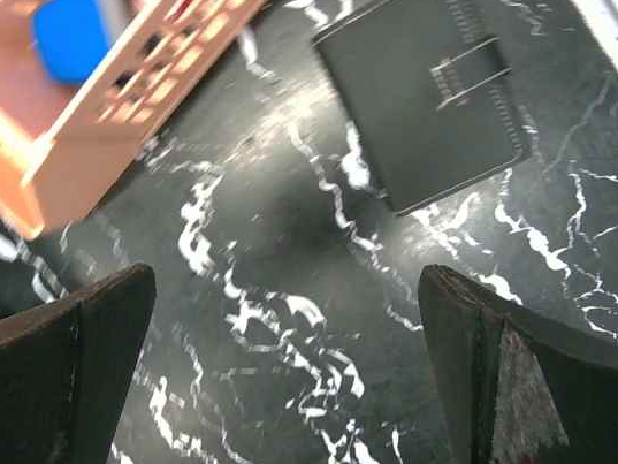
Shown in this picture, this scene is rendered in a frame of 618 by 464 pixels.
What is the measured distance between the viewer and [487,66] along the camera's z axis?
226mm

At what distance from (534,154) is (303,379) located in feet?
0.622

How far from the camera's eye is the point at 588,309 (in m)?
0.262

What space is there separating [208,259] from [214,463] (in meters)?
0.142

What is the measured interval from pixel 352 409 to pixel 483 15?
0.241 meters

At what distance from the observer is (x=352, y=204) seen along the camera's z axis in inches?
10.21

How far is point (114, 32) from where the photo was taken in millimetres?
220

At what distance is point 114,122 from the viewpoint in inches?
8.24

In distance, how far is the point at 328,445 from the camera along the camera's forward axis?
11.61 inches

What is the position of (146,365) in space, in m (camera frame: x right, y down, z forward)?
(-0.104, 0.086, 0.293)

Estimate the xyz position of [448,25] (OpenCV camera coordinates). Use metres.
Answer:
(0.072, -0.106, 0.229)

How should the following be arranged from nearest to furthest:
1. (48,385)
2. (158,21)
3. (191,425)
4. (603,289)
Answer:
(48,385) → (158,21) → (603,289) → (191,425)

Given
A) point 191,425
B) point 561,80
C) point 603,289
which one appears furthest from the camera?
point 191,425

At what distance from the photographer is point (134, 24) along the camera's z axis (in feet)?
0.529

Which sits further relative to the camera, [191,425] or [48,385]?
[191,425]

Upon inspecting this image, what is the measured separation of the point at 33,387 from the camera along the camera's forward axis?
0.264 feet

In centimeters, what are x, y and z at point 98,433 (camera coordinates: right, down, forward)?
(-4.9, 4.7, 10.6)

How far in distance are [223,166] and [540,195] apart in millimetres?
179

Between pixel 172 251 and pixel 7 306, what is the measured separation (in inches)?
4.69

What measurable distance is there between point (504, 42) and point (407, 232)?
0.371ft

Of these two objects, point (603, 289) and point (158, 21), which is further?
point (603, 289)

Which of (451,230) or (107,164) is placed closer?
(107,164)

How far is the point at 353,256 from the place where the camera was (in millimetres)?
266
